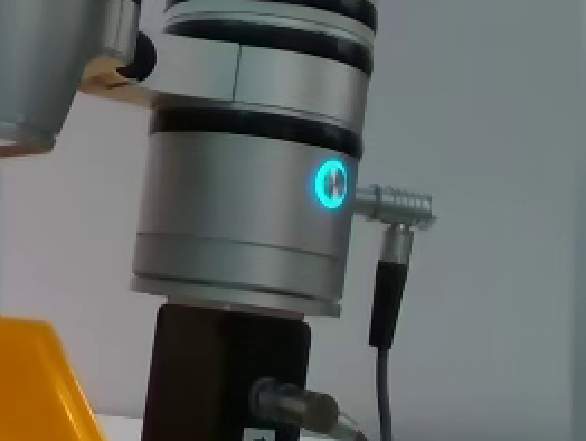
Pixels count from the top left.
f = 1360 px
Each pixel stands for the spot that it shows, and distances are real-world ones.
distance from the point at (215,198) to the point at (477,265) - 0.57m
foreground pick, the point at (215,198) vs the point at (537,404) - the point at (215,198)
camera-nearest of the point at (477,265) and the point at (215,50) - the point at (215,50)
the point at (265,336) depth from viewpoint - 0.36m
est. distance the point at (265,336) to the point at (455,435) - 0.57m
measured distance the point at (215,50) to the point at (537,404) - 0.60m
